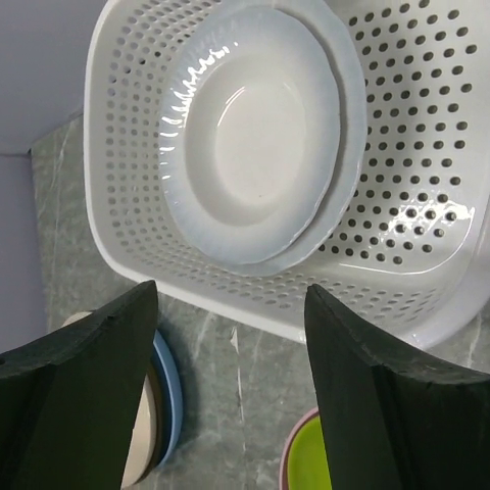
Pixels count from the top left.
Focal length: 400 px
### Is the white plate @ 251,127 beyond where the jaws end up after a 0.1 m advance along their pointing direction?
Yes.

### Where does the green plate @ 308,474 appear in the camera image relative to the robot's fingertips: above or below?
Below.

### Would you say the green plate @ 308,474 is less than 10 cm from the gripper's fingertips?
No.

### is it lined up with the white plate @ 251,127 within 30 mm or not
No.

